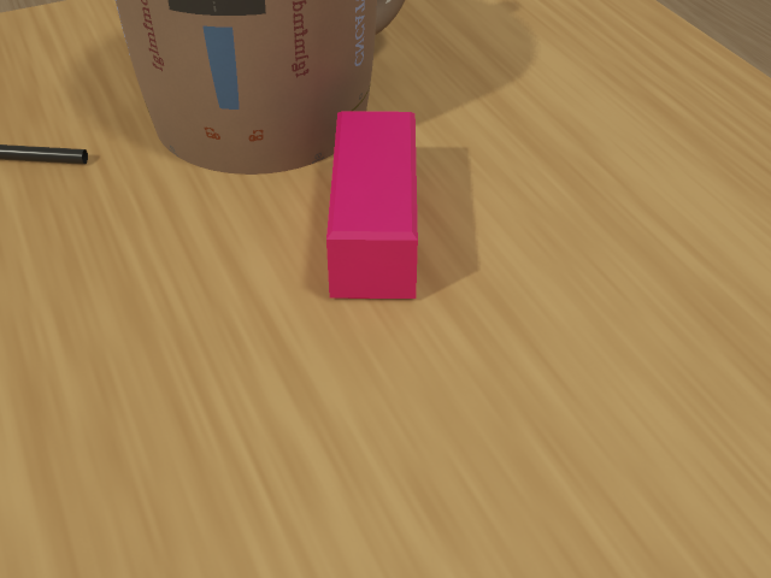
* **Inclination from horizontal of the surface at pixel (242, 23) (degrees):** 89
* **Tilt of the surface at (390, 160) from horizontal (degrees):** 0
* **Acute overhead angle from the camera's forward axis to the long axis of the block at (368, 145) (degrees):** 1
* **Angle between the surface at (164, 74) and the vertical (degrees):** 3
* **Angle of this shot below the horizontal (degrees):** 43
